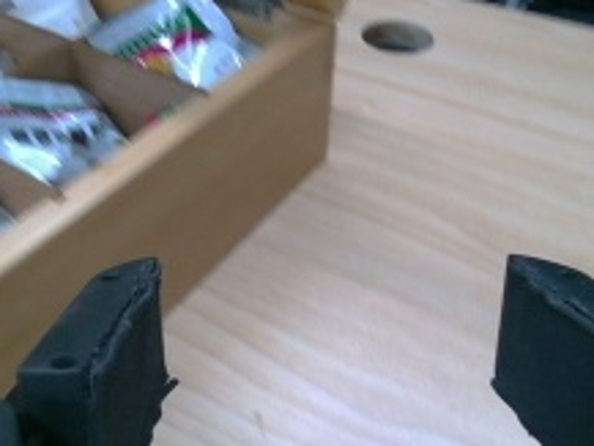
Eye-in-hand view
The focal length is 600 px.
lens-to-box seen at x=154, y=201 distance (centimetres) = 20.1
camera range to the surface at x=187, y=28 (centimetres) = 27.7
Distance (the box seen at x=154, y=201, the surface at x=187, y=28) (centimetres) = 11.2
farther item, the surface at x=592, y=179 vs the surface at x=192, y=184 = surface at x=592, y=179
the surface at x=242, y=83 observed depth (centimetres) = 22.4
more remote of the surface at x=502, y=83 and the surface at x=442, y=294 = surface at x=502, y=83
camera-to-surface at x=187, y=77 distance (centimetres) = 26.3
